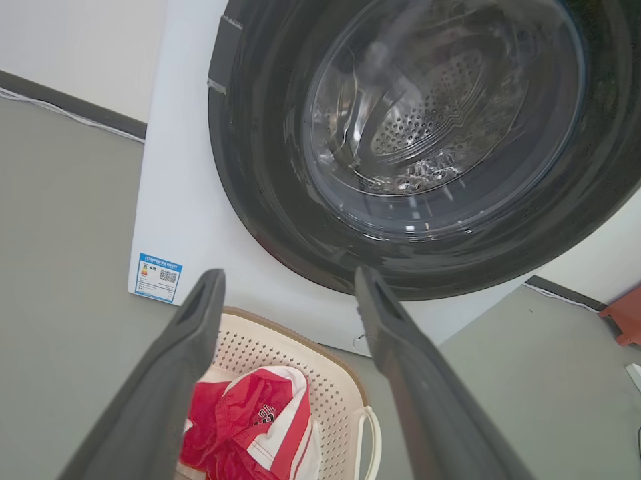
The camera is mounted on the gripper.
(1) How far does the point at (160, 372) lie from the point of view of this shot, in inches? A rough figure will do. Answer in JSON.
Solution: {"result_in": 3}
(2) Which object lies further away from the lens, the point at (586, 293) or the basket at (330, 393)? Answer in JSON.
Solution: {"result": "point at (586, 293)"}
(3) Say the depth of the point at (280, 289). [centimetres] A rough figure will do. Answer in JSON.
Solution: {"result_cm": 56}
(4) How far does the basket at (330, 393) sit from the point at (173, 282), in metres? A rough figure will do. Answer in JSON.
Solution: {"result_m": 0.33}
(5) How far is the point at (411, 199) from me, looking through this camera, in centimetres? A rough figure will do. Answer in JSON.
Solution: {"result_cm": 49}
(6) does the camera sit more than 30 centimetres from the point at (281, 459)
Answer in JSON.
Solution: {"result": true}
